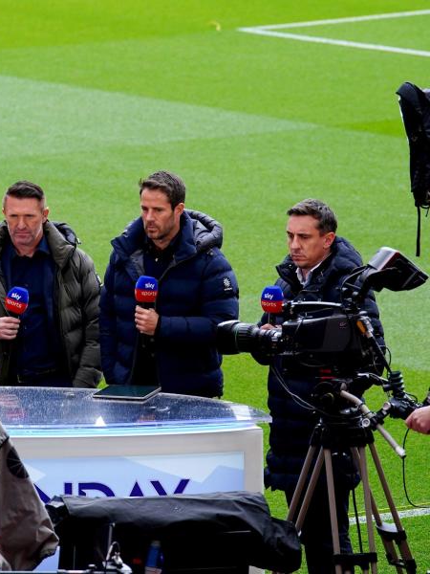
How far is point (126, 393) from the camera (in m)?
13.656
